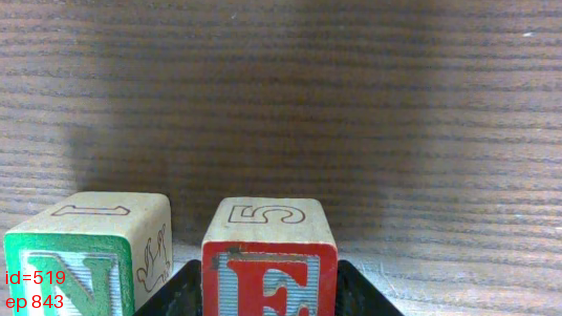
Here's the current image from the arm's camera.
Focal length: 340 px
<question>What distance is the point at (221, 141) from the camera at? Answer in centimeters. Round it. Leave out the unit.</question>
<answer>10</answer>
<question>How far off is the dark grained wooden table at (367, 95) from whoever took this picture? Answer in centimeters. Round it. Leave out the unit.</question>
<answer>10</answer>
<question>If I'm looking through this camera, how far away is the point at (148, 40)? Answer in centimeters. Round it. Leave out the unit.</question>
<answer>9</answer>
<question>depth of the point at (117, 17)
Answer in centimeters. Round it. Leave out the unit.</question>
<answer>9</answer>
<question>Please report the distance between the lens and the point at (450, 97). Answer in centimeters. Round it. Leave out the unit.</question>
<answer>10</answer>
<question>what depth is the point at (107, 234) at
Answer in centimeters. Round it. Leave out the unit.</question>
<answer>7</answer>
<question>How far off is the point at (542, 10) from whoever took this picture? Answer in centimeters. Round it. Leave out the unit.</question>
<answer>9</answer>
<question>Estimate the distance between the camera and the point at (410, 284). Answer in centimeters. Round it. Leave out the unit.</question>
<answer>11</answer>
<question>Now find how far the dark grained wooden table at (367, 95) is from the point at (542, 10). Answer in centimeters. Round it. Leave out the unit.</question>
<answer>5</answer>
